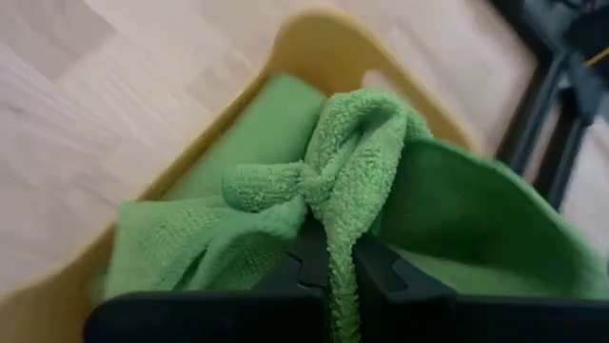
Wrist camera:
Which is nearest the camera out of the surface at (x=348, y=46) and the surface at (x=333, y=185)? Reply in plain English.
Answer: In the comparison between the surface at (x=348, y=46) and the surface at (x=333, y=185), the closer to the camera is the surface at (x=333, y=185).
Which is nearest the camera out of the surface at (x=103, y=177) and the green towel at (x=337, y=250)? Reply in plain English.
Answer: In the comparison between the surface at (x=103, y=177) and the green towel at (x=337, y=250), the closer to the camera is the green towel at (x=337, y=250).
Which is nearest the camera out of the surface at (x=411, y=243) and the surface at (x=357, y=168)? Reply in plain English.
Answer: In the comparison between the surface at (x=411, y=243) and the surface at (x=357, y=168), the closer to the camera is the surface at (x=357, y=168).
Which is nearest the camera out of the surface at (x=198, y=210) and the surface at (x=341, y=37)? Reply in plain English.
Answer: In the comparison between the surface at (x=198, y=210) and the surface at (x=341, y=37), the closer to the camera is the surface at (x=198, y=210).
